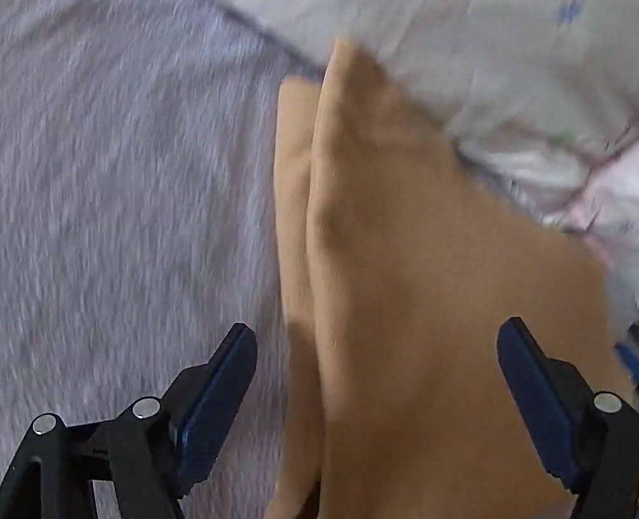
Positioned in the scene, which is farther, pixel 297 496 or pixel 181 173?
pixel 181 173

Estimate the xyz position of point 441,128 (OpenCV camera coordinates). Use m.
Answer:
(0.080, -0.087, 0.241)

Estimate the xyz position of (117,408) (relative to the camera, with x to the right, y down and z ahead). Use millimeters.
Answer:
(-56, 41, 91)

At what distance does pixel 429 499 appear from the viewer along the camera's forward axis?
0.425ft

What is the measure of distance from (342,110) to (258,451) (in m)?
0.14

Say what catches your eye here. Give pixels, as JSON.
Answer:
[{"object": "bed sheet", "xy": [32, 161]}]

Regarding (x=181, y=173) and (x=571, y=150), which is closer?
(x=181, y=173)

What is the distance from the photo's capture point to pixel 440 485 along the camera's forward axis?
0.14 meters

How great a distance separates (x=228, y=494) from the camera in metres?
0.10

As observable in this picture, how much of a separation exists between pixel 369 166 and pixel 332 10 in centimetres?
9.0

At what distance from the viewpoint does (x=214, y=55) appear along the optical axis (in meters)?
0.15

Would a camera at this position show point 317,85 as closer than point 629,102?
Yes

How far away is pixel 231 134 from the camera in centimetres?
14.6

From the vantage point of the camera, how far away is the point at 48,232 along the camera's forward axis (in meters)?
0.09

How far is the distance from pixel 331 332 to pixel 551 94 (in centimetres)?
22.5

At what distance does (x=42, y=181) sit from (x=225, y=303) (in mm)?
70

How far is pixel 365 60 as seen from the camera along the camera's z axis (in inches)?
7.29

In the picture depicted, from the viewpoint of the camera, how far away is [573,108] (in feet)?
0.76
